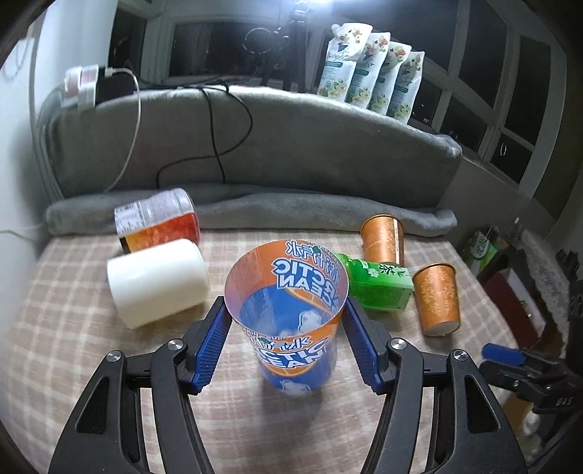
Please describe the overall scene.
A gripper holds a rounded container with printed lettering above a surface covered in checked cloth. Several cylindrical containers in white, green and orange lie or stand around it. A long grey padded form runs along the back, with windows and three patterned pouches behind it.
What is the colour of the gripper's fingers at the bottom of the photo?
The gripper's fingers are black.
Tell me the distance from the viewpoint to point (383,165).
About 364mm
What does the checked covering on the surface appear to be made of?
Woven fabric.
